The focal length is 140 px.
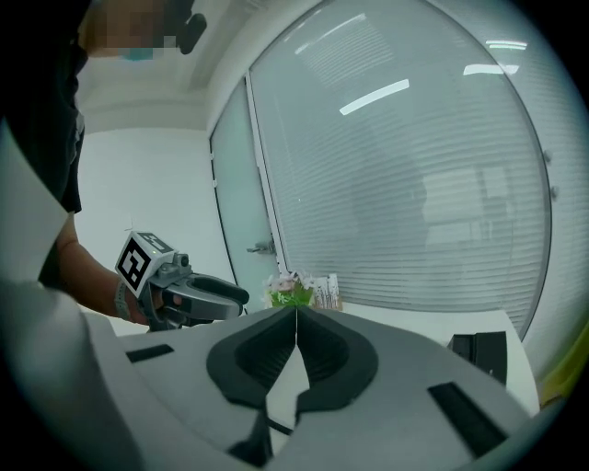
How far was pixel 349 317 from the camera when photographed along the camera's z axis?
84mm

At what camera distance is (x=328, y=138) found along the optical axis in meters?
0.452

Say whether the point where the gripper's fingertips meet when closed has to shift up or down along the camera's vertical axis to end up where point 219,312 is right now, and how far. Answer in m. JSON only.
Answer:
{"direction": "down", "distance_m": 0.048}

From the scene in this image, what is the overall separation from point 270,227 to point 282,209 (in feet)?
0.442

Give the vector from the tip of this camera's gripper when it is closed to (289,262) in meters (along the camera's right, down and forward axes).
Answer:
(-0.025, 0.099, 0.623)

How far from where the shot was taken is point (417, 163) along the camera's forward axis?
292 millimetres

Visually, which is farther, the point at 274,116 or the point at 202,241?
the point at 202,241

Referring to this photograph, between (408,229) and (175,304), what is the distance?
0.552 meters

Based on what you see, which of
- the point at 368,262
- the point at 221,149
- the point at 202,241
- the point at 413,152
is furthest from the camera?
the point at 202,241

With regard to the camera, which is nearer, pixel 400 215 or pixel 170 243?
pixel 400 215

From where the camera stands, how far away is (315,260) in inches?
24.07

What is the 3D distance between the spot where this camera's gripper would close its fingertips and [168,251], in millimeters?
199

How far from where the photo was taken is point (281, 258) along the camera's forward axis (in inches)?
29.27

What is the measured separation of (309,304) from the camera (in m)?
0.435

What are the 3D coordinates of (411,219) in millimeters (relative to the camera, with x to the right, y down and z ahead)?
(342, -43, 338)

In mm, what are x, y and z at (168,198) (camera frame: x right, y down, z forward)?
(-1212, -344, 1040)

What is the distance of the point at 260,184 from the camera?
74.2 cm

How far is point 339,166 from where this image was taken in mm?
454

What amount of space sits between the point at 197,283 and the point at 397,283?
54.9 centimetres

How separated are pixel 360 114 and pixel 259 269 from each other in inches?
39.34

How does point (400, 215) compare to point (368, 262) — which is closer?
point (400, 215)

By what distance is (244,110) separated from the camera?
0.742 metres

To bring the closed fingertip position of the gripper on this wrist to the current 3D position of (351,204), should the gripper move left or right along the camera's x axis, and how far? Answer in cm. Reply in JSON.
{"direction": "right", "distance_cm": 20.0}

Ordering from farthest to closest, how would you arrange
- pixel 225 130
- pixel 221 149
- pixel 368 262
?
pixel 221 149 > pixel 225 130 > pixel 368 262

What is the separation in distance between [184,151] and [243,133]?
927mm

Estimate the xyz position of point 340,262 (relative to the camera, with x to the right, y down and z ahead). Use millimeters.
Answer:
(177, 113, 530)

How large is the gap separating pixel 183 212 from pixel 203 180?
0.397 m
